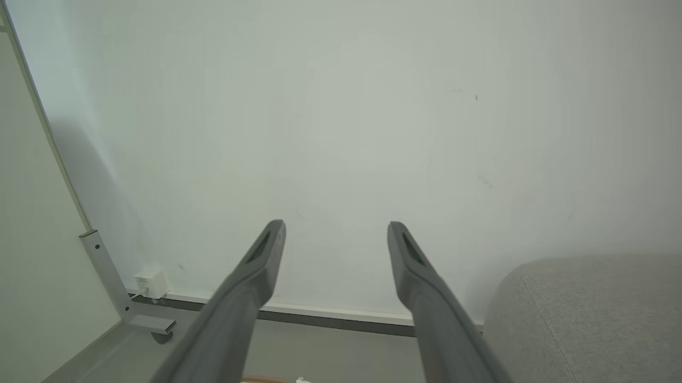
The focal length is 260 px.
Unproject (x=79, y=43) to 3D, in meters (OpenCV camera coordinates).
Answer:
(-0.698, -0.459, 0.650)

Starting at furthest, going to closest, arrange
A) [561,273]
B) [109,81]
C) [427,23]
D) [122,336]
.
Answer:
[122,336] → [109,81] → [427,23] → [561,273]

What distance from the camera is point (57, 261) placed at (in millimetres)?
648

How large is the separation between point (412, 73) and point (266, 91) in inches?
12.38

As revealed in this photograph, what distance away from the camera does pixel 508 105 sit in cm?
45.9

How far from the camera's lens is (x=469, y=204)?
1.791ft

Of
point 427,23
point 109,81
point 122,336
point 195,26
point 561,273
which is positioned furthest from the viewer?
point 122,336

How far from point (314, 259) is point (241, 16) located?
1.912 ft

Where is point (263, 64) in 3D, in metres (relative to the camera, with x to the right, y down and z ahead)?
(-0.162, -0.322, 0.552)

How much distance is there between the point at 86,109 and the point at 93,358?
2.437ft

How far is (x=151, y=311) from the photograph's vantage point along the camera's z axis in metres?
0.931

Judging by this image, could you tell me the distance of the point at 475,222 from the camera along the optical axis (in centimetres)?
55.7

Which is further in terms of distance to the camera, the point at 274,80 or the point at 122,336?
the point at 122,336

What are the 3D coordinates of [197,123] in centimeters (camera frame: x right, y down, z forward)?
(-35.7, -22.7, 65.1)

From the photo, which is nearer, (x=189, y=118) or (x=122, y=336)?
(x=189, y=118)

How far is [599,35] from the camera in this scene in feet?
1.256

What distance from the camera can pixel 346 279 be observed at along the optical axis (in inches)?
27.96

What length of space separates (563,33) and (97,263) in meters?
1.202

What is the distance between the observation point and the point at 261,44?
536 mm

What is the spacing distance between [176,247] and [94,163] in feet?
1.236

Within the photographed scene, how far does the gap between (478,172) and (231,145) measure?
573 millimetres

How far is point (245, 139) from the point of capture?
2.072 ft

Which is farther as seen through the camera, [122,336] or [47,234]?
[122,336]
